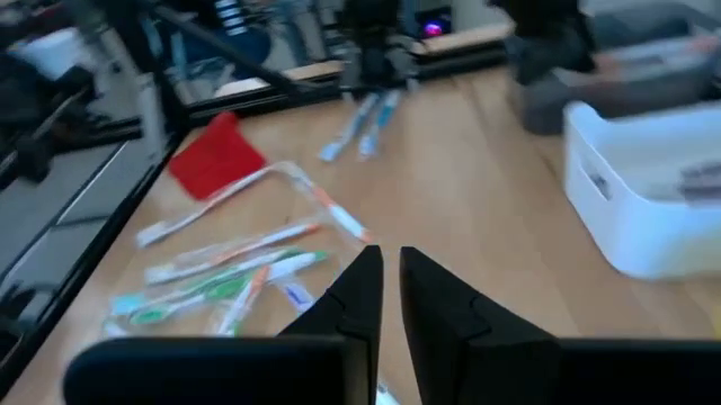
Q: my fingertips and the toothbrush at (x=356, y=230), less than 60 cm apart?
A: Yes.
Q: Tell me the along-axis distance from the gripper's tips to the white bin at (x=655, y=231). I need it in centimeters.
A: Approx. 11.3 cm.
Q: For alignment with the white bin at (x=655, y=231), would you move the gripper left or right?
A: Right.
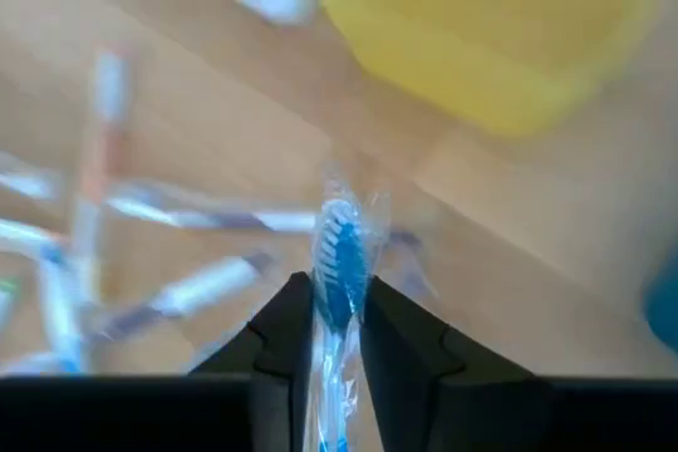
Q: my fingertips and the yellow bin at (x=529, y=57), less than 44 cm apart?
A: Yes.
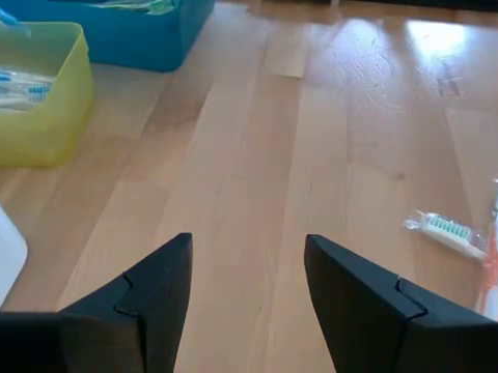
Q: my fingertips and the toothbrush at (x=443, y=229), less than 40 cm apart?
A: Yes.
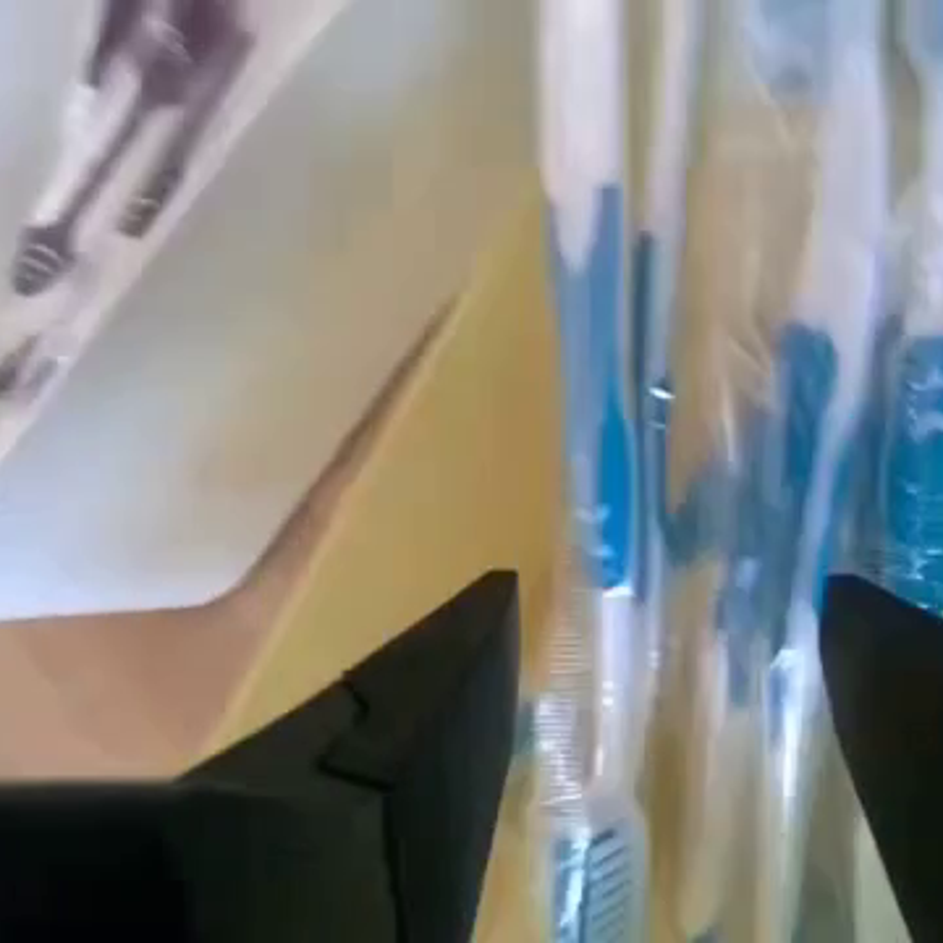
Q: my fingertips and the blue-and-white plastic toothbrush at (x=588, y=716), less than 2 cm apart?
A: No.
